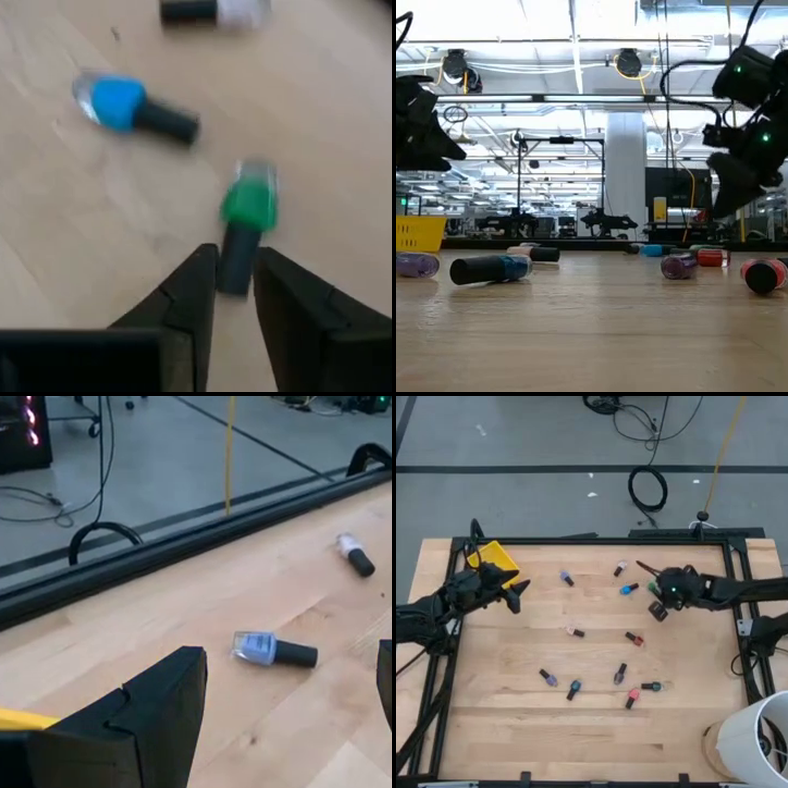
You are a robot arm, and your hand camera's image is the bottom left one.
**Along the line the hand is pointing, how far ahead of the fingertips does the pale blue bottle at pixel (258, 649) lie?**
6.0 inches more.

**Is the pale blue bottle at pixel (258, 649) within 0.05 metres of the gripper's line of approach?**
no

